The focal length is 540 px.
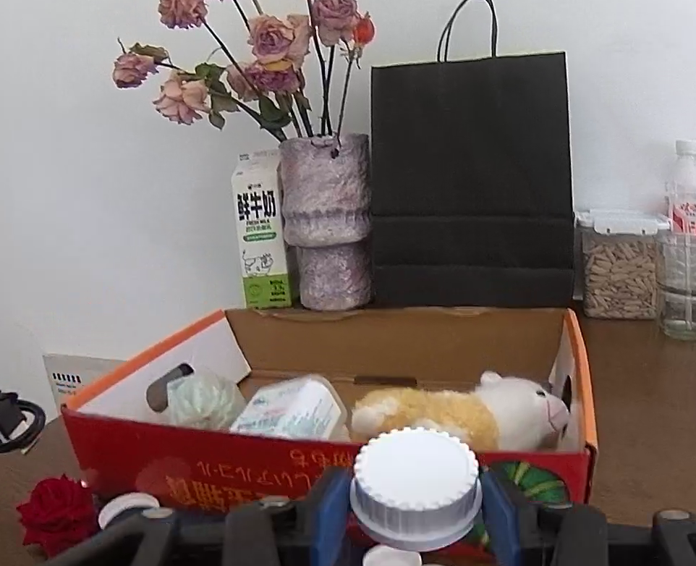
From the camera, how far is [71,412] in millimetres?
316

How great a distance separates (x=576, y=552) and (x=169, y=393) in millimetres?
358

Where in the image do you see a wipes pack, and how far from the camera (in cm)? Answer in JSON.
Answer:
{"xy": [293, 409], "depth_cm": 30.9}

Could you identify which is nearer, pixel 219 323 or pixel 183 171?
pixel 219 323

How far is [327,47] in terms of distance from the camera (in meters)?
0.661

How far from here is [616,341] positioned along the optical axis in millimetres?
529

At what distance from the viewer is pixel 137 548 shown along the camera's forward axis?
3.12 inches

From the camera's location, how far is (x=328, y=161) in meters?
0.698

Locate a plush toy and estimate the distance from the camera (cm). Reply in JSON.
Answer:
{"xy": [459, 409], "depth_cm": 29.5}

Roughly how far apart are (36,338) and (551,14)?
1.362m

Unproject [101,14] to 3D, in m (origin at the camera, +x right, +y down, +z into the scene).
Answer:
(-0.526, -0.572, 0.943)

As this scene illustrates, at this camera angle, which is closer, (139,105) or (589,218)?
(589,218)

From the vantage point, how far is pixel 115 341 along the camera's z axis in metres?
1.124

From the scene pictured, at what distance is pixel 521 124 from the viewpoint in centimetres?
59.5

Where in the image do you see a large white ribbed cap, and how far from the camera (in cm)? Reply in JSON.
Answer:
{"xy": [416, 488], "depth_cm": 12.9}

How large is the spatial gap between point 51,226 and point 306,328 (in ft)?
3.078

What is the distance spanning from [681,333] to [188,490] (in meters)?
0.525

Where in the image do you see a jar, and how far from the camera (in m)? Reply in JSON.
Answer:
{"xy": [622, 264], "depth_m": 0.584}

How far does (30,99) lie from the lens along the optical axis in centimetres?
108.2

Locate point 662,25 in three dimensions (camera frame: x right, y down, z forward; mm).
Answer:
(406, -367, 580)

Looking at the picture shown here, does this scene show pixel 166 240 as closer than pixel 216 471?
No
